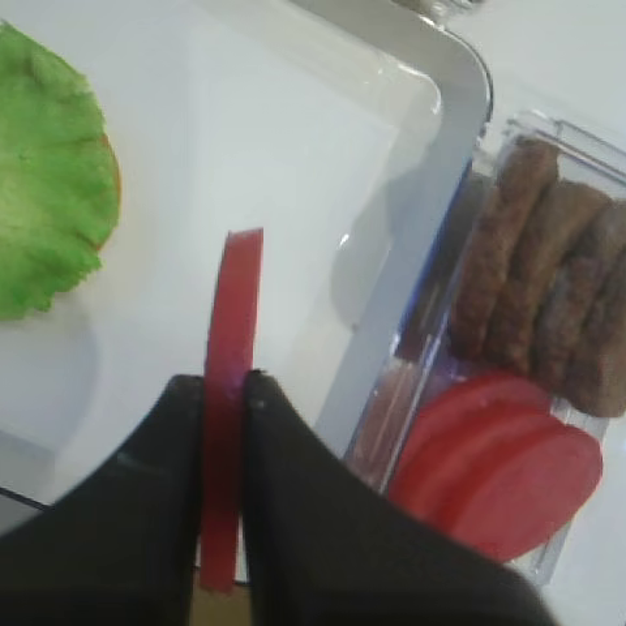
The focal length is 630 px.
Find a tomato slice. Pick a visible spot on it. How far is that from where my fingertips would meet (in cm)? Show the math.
Where the fingertips would meet: at (223, 423), depth: about 12.2 cm
Tomato slice: at (228, 361), depth: about 11.8 cm
Forward = object depth - fingertip depth = 11.8 - 12.2 = -0.4 cm
Right of the fingertips: about 0.1 cm
Down from the fingertips: about -1.2 cm
Total distance = sqrt(forward^2 + right^2 + down^2) = sqrt((-0.4)^2 + 0.1^2 + (-1.2)^2) = 1.3 cm
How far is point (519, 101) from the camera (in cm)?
31.4
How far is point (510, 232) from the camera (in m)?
0.234
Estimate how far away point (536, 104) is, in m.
0.316
